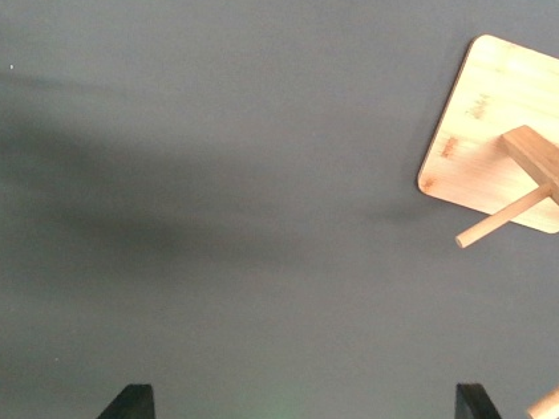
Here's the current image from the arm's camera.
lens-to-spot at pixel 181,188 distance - 55.4 centimeters
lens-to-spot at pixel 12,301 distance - 63.5 centimeters
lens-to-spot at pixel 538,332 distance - 55.9 centimeters
